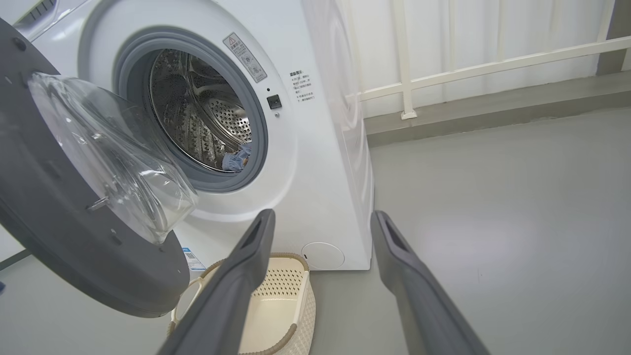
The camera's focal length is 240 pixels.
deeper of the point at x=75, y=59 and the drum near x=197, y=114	the drum near x=197, y=114
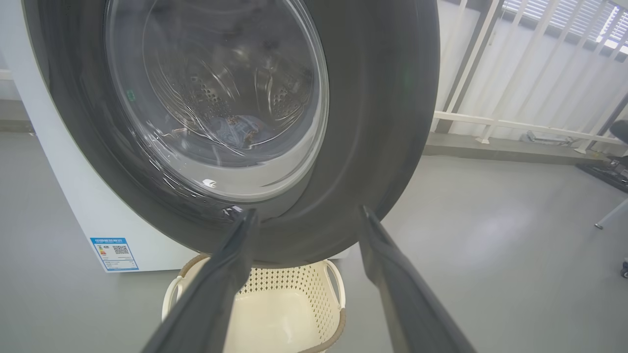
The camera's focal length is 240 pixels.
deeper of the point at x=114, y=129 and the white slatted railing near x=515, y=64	the white slatted railing near x=515, y=64
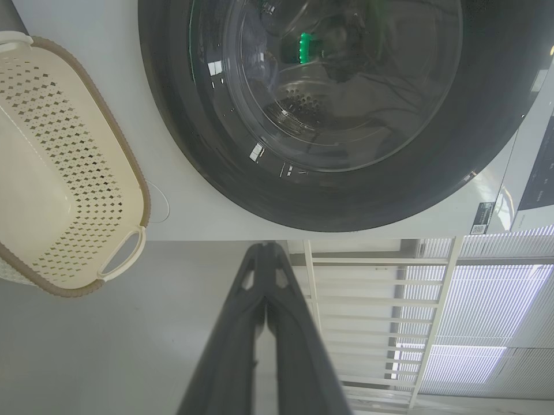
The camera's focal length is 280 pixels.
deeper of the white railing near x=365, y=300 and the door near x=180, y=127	the white railing
